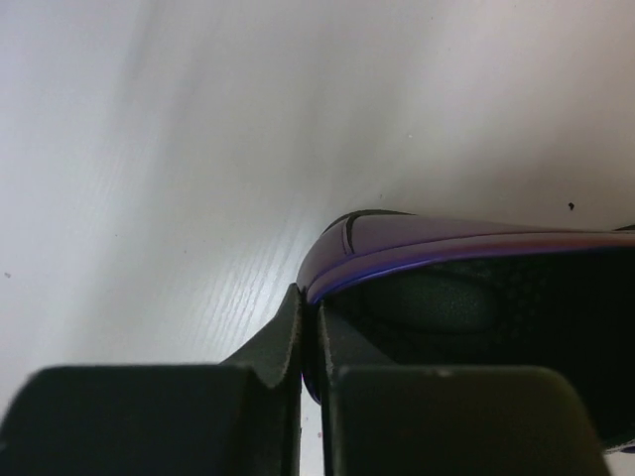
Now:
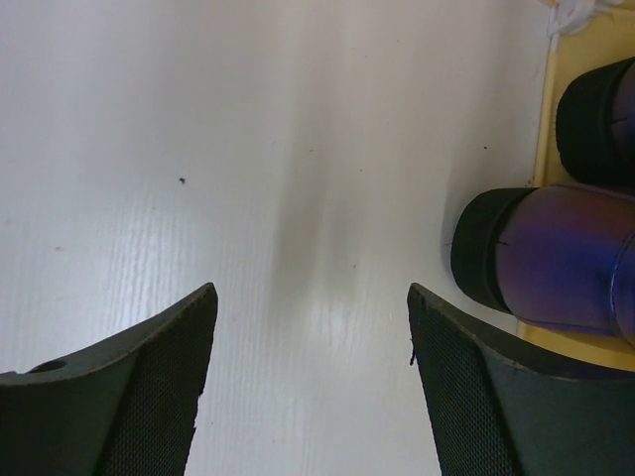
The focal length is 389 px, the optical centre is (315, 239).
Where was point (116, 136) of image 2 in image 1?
[521, 141]
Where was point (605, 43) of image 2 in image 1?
out of view
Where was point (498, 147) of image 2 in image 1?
out of view
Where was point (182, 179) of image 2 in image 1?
[572, 205]
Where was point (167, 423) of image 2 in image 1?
on the gripper
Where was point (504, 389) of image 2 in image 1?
on the gripper
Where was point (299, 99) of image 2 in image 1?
out of view
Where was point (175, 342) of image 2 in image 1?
on the gripper
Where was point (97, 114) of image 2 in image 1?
[511, 113]
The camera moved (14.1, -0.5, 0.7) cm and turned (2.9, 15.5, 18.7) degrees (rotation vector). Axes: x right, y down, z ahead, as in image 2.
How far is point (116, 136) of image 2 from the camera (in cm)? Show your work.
Match in image 1: (521, 141)
Lens distortion: small
With the camera's turn undone = (521, 141) rotated by (-2.9, -15.5, -18.7) degrees = (367, 130)
Disparity in x = 367 - 116 = 251 px
Pixels from centre = 367 - 315 = 52 px
Depth = (focal length * move right - pixels from centre * move ahead) / disparity = (389 * 14.1 - 52 * 0.7) / 251 = (5484.9 - 36.4) / 251 = 5448.5 / 251 = 21.7 cm
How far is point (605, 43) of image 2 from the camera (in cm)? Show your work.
Match in image 1: out of view, so can't triangulate
Estimated depth: about 23.8 cm
